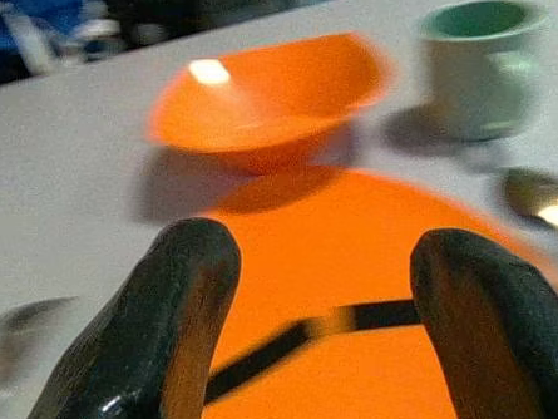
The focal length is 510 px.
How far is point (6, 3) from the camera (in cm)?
78.9
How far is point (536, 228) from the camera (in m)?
0.289
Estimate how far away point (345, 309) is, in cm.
26.7
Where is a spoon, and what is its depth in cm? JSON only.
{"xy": [544, 196], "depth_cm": 30.9}
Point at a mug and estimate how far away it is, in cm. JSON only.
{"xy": [480, 42], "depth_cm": 32.9}
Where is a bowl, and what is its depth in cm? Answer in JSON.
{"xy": [260, 108], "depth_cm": 46.5}
